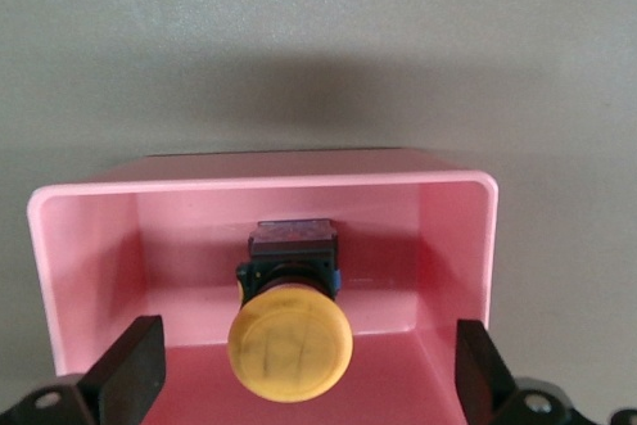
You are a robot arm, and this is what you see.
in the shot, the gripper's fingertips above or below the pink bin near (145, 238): below
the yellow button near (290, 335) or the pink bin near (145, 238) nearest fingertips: the yellow button
